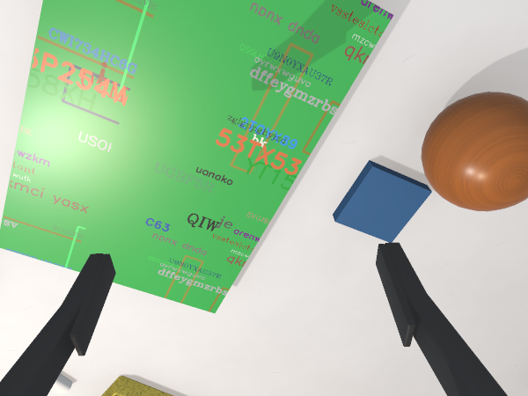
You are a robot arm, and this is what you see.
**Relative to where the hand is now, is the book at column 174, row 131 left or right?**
left

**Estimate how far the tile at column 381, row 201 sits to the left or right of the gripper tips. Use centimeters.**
right by 9.0

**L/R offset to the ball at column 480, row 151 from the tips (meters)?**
right by 0.118

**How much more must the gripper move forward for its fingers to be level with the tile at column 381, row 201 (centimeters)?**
11.4

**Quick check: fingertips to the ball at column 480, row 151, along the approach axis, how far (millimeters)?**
67

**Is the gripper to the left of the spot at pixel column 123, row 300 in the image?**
no

